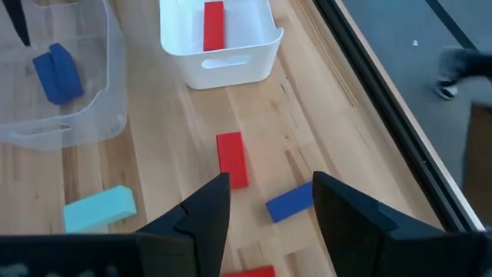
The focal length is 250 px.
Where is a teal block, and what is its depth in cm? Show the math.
Position in the image: (108, 206)
Edges: (93, 195), (104, 226)
Apparent span = sqrt((104 - 93)^2 + (226 - 195)^2) = 33 px
Actual span: about 3.4 cm
Distance from the camera = focal length * actual span / apparent span = 250 * 3.4 / 33 = 25.8 cm
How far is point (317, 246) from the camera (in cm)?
27.7
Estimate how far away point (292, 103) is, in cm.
34.1
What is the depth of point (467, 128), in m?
1.313
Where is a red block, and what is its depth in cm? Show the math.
Position in the image: (229, 141)
Edges: (228, 133), (236, 188)
Apparent span = sqrt((236 - 228)^2 + (188 - 133)^2) = 56 px
Actual span: about 6.4 cm
Distance from the camera = focal length * actual span / apparent span = 250 * 6.4 / 56 = 28.6 cm
